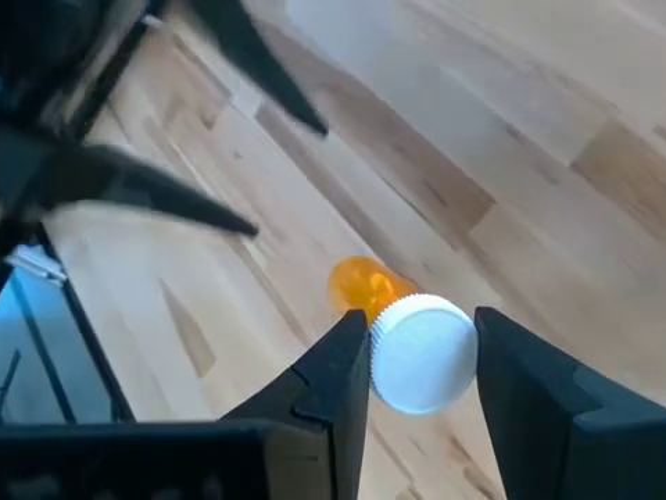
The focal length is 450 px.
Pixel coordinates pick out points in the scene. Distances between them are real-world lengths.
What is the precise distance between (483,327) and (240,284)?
13.39 inches

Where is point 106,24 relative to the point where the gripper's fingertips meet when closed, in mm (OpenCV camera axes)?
(-94, -90, 42)

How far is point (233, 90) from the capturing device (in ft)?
1.45

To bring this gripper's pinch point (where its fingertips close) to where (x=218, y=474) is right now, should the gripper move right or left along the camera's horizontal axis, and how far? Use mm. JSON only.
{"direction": "left", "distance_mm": 32}

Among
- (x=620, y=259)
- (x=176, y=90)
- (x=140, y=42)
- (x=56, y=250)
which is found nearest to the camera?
(x=620, y=259)

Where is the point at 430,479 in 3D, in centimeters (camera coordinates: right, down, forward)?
(6.6, 15.5, 29.5)

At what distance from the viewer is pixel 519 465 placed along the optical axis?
0.07 metres

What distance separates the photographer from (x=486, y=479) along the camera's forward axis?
0.27 meters

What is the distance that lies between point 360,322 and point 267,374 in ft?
1.01

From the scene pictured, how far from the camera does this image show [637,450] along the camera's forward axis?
0.144ft

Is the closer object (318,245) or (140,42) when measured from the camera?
(318,245)

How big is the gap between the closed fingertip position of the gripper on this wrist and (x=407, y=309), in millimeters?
13

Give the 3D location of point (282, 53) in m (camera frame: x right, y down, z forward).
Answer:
(-0.044, -0.175, 0.408)

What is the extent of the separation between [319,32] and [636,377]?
34.8 cm

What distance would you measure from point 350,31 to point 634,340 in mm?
307

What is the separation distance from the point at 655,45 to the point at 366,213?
21.0 centimetres

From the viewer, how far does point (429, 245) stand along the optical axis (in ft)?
1.02

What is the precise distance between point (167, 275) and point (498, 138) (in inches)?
13.67

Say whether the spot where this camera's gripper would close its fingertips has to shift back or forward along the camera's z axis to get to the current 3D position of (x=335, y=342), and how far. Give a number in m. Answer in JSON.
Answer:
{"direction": "back", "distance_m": 0.021}

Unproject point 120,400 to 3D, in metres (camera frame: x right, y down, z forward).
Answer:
(-0.224, 0.160, 0.502)

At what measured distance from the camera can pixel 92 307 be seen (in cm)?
54.7

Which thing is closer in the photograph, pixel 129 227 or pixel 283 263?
pixel 283 263

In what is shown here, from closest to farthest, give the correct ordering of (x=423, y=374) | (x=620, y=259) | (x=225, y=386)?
(x=423, y=374), (x=620, y=259), (x=225, y=386)

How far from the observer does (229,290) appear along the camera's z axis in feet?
1.38

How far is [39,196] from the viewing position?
16.9 centimetres

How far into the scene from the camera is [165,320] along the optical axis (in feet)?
1.54

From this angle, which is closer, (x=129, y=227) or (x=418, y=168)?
(x=418, y=168)
